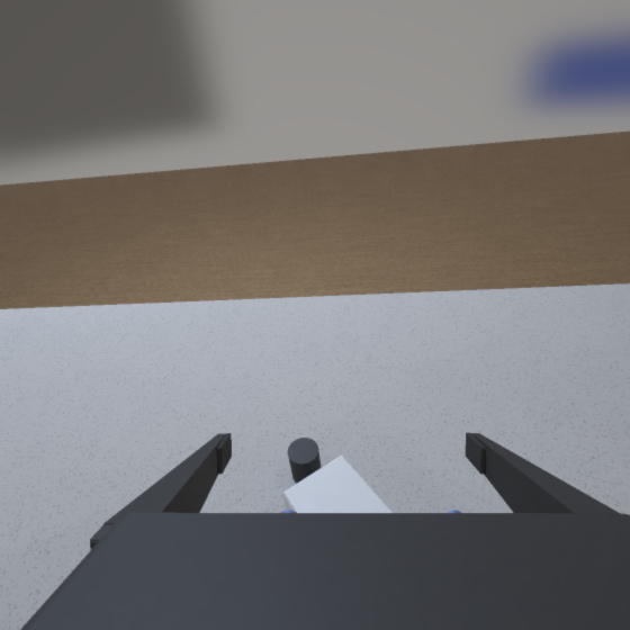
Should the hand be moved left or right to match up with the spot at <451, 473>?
right

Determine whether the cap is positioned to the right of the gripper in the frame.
no

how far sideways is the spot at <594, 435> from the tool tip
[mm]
right: 160 mm

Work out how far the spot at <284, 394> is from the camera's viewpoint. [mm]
301 mm

